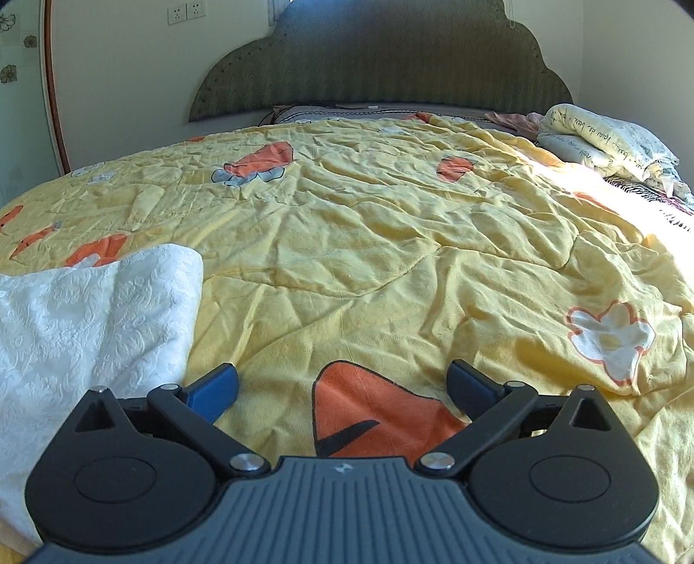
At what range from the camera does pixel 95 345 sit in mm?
139

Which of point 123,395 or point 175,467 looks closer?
point 175,467

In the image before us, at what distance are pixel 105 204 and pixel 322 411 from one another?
41.4cm

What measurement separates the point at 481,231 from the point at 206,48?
4.696 feet

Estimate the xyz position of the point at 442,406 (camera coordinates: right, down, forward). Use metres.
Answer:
(0.041, 0.048, 0.125)

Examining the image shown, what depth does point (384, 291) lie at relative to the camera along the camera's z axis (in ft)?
0.620

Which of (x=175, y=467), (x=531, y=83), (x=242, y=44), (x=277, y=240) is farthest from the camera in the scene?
(x=531, y=83)

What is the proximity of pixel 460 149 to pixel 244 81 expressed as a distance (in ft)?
3.629

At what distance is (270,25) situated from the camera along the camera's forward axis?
1.014 meters

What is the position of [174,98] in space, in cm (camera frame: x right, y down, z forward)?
(-74.6, -84.9, 110.9)

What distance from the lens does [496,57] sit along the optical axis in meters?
1.185

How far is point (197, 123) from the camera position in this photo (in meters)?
1.202

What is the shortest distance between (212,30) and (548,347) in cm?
155.4

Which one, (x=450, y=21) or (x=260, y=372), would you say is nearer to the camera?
(x=260, y=372)

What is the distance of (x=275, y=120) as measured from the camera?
3.478 feet

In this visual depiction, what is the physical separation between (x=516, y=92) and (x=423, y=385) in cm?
183.7

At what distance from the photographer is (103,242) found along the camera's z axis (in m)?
0.253

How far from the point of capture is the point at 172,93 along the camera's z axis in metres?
1.093

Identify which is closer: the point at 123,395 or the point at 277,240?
the point at 123,395

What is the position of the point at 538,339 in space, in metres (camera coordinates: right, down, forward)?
(0.101, 0.025, 0.145)

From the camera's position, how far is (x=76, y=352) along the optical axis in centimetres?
13.4

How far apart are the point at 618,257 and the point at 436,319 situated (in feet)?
0.593

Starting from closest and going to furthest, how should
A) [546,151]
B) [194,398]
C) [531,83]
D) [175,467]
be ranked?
[175,467] < [194,398] < [546,151] < [531,83]
